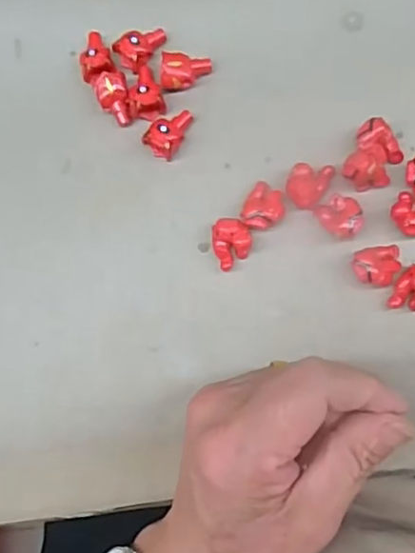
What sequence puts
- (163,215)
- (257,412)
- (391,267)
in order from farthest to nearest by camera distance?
(163,215)
(391,267)
(257,412)

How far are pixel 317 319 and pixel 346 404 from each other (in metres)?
0.07

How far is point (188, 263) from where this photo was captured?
293 mm

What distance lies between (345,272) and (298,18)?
0.13 m

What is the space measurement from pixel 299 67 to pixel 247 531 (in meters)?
0.22

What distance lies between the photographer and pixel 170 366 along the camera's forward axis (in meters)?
0.29

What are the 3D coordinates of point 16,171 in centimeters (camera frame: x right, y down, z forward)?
(-9.6, -5.3, 31.1)

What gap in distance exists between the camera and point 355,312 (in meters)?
0.28

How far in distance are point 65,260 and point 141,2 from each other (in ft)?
0.46

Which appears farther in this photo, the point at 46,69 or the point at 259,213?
the point at 46,69

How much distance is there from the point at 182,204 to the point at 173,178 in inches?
0.54

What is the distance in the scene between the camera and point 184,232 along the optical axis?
0.972 ft

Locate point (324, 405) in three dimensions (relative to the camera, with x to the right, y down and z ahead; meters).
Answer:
(0.041, 0.045, 0.207)

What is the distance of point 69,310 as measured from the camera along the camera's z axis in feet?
0.98

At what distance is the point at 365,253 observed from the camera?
27.2 cm

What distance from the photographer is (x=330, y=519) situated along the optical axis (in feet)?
0.72

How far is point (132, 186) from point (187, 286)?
58mm

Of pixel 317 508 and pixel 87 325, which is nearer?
pixel 317 508

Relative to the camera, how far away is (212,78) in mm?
307

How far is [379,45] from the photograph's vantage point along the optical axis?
0.30 m

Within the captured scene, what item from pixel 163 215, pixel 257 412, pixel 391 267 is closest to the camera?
pixel 257 412

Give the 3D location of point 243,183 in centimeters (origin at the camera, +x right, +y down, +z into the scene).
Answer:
(1.8, -4.5, 29.6)

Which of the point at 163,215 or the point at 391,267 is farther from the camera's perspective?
the point at 163,215
